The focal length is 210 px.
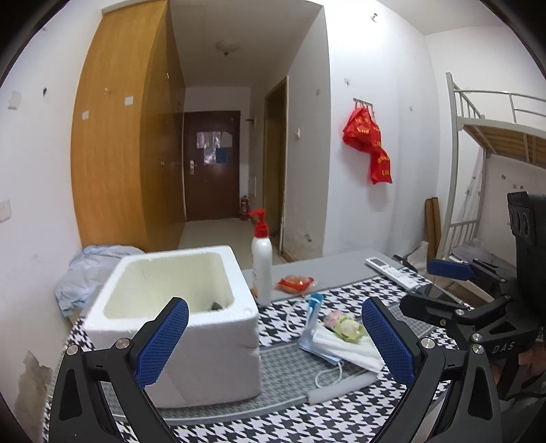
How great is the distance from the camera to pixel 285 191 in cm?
218.0

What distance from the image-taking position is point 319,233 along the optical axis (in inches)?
63.19

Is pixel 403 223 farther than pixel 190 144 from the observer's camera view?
No

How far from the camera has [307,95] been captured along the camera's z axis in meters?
1.474

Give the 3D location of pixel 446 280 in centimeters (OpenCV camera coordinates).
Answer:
(137.7, 35.3, 124.7)

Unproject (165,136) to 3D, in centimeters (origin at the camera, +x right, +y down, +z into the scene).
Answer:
(-113.2, -104.5, 177.8)

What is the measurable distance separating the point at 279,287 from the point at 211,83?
385.9cm

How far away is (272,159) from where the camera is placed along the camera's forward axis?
8.894 feet

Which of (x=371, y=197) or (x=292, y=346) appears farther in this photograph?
(x=371, y=197)

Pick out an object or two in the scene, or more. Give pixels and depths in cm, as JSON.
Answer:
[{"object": "white foam box", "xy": [213, 357], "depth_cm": 17.4}, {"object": "soft green-and-pink flower toy", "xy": [346, 326], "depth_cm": 31.6}, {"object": "white remote", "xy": [392, 270], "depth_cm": 52.7}, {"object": "red packet", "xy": [294, 284], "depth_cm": 47.5}, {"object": "white pump bottle", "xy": [262, 265], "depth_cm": 39.6}]

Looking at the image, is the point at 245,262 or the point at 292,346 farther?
the point at 245,262

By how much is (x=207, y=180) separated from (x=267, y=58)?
2.312 meters

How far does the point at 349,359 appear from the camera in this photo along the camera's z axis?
26.1 cm

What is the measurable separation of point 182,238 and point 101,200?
6.134 ft

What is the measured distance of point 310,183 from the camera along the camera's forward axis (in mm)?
1648

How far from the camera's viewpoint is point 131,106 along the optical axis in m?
0.905

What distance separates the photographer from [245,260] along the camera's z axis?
7.504 ft

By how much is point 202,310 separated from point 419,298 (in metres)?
0.315
